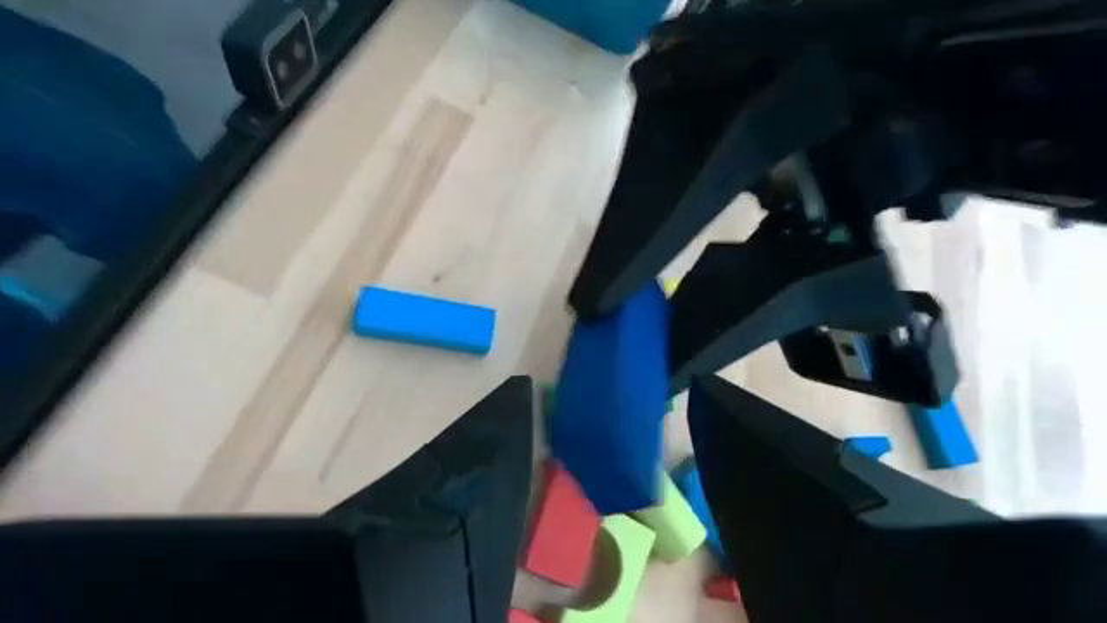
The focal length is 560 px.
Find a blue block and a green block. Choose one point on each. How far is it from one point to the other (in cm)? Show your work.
Blue block: at (402, 317), depth: about 30.4 cm
Green block: at (670, 518), depth: about 28.9 cm
Offset in the image plane: about 17.6 cm
Depth offset = 30.4 - 28.9 = 1.5 cm
Straight-line distance = sqrt(offset in the image plane^2 + depth offset^2) = sqrt(17.6^2 + 1.5^2) = 17.7 cm
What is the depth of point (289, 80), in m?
0.331
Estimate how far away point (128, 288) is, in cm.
28.1
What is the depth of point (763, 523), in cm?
7.5
